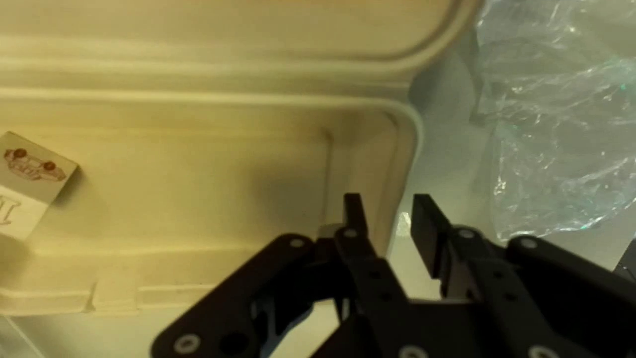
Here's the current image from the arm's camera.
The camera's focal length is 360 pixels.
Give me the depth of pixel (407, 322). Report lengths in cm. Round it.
8 centimeters

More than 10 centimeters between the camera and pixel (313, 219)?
Yes

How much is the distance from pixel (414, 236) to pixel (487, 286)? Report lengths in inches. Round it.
3 inches

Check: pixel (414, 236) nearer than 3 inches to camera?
No

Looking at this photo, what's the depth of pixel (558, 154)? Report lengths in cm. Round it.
22 centimeters

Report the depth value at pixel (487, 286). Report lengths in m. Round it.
0.09 meters

